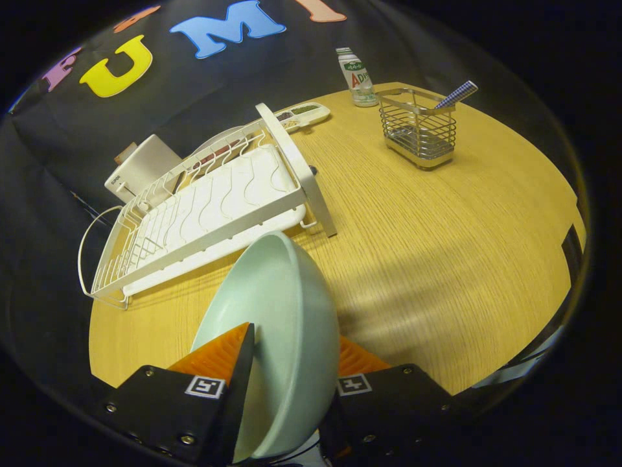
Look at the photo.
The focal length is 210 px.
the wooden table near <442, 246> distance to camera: 0.172 m
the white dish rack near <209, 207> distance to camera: 0.321 m
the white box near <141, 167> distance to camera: 0.319 m
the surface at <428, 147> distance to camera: 0.218 m
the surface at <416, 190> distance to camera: 0.222 m
